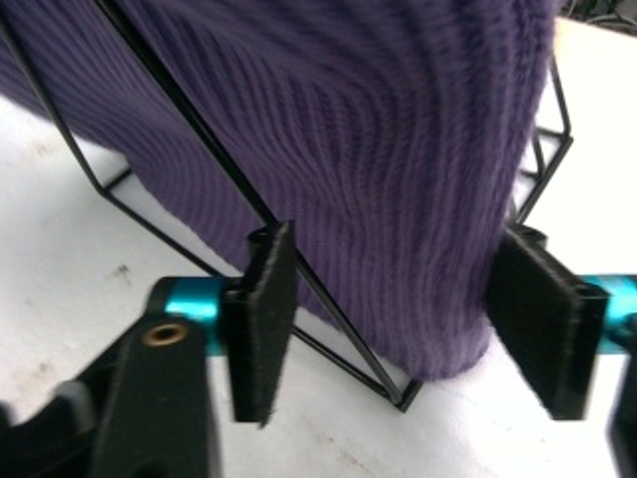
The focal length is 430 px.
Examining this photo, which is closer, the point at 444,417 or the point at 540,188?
the point at 444,417

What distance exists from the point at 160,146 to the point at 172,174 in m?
0.019

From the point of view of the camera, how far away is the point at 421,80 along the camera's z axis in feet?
0.235

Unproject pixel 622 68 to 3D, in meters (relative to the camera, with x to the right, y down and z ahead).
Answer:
(0.193, -0.108, 0.261)

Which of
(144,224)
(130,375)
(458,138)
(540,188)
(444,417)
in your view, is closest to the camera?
(130,375)

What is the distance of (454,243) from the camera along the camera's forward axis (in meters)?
0.102

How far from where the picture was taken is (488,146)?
8.0cm

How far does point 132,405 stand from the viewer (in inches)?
2.13

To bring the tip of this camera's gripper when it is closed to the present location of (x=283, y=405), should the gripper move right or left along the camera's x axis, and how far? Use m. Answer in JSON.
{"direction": "left", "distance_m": 0.029}

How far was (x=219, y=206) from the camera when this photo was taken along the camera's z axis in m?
0.177

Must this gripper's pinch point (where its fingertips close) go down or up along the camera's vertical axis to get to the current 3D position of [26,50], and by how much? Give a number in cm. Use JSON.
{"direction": "up", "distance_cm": 6.5}

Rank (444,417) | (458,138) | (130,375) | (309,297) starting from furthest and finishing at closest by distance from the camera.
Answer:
1. (309,297)
2. (444,417)
3. (458,138)
4. (130,375)

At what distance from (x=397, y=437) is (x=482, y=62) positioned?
0.127m

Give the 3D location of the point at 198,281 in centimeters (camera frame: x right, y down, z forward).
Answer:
(-2.3, 0.8, 8.5)

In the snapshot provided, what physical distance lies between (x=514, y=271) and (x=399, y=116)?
0.040 m

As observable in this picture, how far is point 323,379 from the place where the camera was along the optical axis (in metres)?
0.164

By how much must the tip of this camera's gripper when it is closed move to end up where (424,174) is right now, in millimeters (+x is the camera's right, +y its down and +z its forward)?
(6, -20, -23)

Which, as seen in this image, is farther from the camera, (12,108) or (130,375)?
(12,108)

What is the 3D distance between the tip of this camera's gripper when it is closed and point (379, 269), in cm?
1.3

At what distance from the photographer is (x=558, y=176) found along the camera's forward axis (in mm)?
201

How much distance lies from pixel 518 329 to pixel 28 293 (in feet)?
0.698

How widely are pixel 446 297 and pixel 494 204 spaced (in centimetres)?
2.6

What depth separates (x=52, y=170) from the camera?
0.842 ft

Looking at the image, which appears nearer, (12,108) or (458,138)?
(458,138)

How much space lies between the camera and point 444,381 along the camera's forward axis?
0.156 meters

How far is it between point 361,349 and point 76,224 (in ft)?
0.567

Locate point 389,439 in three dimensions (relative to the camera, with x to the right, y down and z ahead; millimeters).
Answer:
(25, 70, 149)
